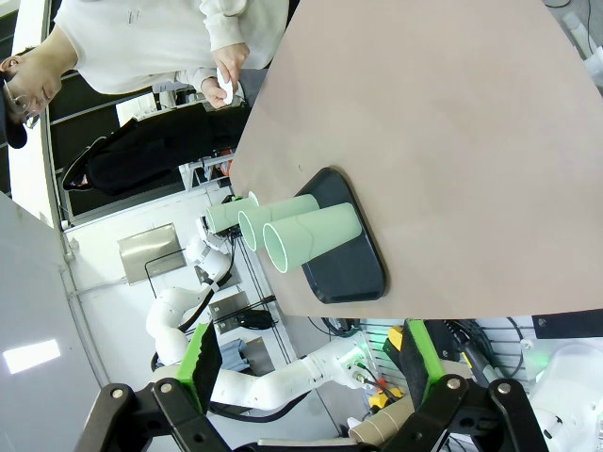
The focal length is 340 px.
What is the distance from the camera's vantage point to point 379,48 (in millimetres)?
415

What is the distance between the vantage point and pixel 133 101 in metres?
3.027

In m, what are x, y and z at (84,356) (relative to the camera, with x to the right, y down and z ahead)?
(-2.482, 1.385, 3.170)

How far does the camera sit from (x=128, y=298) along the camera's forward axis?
384.9 cm

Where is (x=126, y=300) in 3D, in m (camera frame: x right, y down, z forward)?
(-2.188, 0.823, 3.832)

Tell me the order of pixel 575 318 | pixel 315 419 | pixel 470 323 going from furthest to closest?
pixel 315 419
pixel 470 323
pixel 575 318

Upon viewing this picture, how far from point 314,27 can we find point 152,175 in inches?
88.67

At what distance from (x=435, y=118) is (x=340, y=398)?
3878mm

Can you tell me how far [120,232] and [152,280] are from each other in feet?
2.498

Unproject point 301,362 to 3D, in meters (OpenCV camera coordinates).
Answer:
(-0.004, 0.407, 1.044)

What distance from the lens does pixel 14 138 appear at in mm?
575

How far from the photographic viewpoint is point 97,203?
3963 mm

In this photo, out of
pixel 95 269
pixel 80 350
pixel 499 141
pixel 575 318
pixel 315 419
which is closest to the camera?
pixel 499 141

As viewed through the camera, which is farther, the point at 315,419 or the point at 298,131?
the point at 315,419

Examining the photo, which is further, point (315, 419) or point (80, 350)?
point (315, 419)

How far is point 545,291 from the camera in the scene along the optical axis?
1.025ft

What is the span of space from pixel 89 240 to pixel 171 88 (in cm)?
226.5

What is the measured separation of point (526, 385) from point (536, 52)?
0.568 m

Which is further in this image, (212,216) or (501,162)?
(212,216)

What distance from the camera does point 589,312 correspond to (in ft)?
1.181

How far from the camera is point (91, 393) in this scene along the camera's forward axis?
9.575 feet

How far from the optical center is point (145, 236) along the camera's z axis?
409.8 centimetres

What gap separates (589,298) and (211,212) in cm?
97.9
